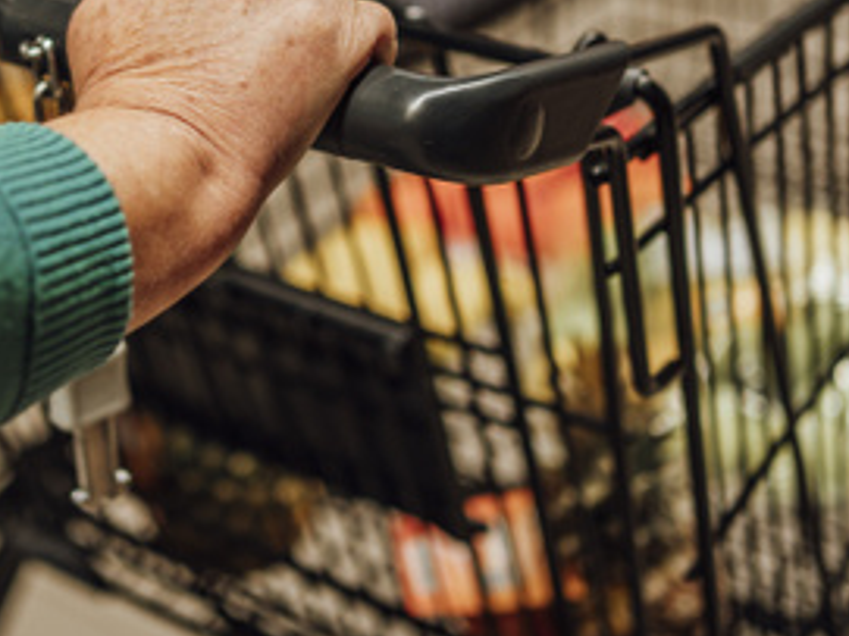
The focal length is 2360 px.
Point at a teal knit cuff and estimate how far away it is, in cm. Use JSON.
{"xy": [26, 267], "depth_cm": 74.7}
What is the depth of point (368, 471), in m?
1.029
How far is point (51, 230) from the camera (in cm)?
75.2
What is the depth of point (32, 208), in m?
0.753
